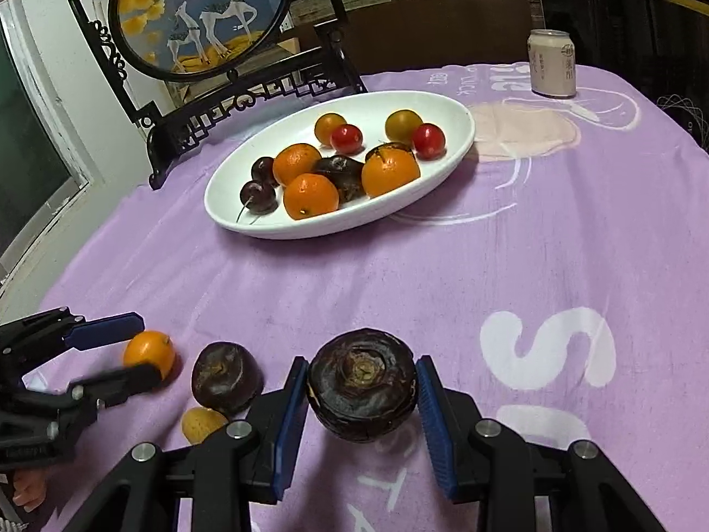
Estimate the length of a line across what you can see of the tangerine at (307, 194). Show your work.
Real size ≈ 3.9 cm
Endpoints: (282, 201), (336, 188)
Size in the image = √((336 - 282)² + (201 - 188)²) = 56 px
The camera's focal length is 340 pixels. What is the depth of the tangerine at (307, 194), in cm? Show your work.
Depth = focal length · real size / size in the image = 340 · 3.9 / 56 = 23.7 cm
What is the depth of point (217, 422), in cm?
14.3
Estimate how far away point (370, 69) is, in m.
1.027
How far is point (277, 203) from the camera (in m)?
0.285
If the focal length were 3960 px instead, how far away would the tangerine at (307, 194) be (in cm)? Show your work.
Depth = focal length · real size / size in the image = 3960 · 3.9 / 56 = 275.8 cm
